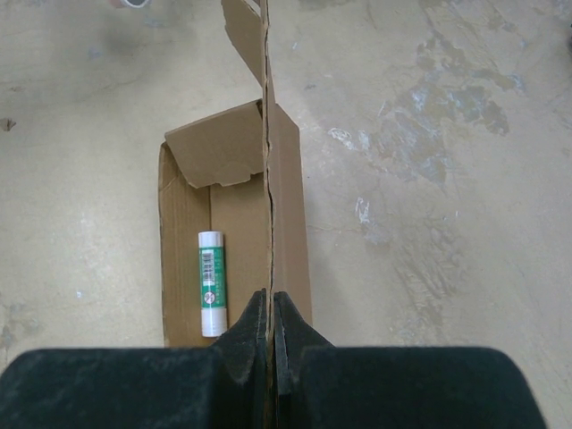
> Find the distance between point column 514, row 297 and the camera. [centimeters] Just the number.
32.9
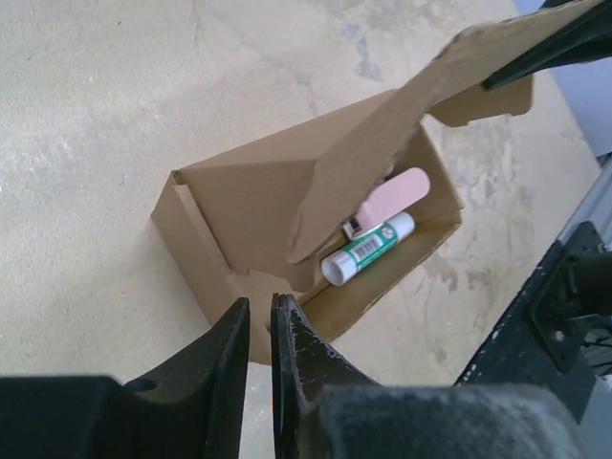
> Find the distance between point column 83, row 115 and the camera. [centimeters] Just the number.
21.2
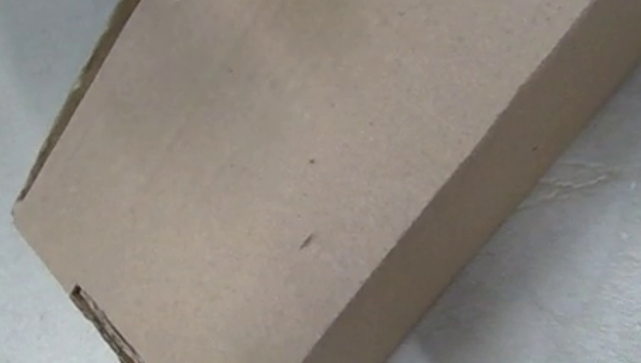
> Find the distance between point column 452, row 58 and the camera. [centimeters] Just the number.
14.5
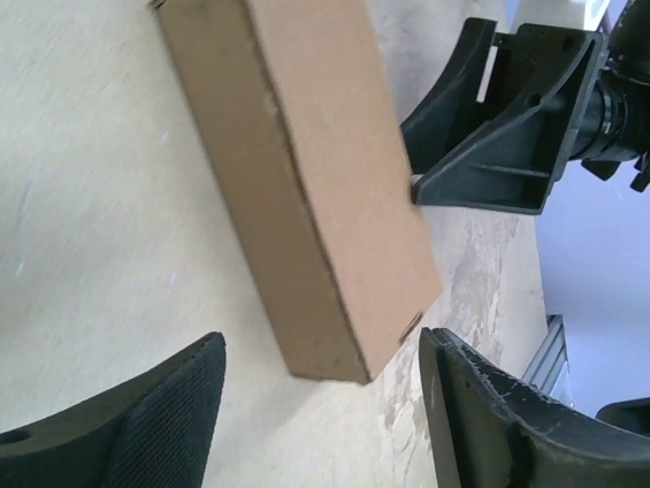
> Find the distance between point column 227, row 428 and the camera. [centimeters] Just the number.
22.1
